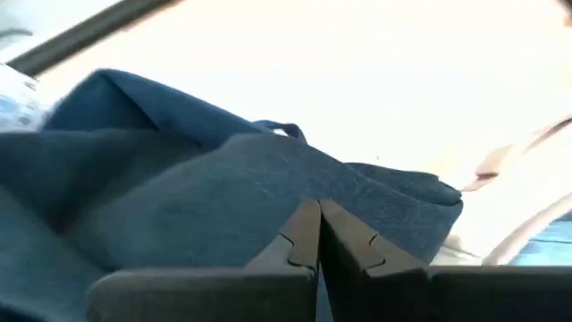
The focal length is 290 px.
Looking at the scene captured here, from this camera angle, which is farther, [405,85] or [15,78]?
[405,85]

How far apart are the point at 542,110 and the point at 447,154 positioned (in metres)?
0.143

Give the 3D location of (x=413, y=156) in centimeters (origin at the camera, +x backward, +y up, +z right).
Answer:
(-35.1, 1.0, 15.1)

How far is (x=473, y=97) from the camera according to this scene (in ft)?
1.202

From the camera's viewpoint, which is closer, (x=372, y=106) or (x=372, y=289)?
(x=372, y=289)

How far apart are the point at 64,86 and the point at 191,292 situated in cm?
40.7

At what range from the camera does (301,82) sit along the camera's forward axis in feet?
1.179

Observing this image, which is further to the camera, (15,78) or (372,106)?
(372,106)

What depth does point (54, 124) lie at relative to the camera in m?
0.205

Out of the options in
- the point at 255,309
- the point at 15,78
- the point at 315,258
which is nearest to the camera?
the point at 255,309

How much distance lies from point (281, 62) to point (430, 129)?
0.204 metres

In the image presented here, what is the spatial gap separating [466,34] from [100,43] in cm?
46.7

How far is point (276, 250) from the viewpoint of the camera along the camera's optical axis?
66 millimetres

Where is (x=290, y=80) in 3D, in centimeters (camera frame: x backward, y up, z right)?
(-35.9, 10.3, 0.2)

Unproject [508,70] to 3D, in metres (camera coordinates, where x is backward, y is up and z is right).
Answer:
(-0.374, 0.123, 0.287)

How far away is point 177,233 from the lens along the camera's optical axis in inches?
6.88

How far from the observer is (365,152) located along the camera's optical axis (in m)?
0.352

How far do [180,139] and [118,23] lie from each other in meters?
0.228

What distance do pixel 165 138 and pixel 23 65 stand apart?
0.253 meters

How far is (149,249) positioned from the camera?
172 mm

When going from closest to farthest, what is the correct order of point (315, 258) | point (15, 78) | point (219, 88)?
point (315, 258) < point (15, 78) < point (219, 88)

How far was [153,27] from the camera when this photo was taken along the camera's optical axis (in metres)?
0.361

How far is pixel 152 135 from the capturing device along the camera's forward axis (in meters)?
0.224
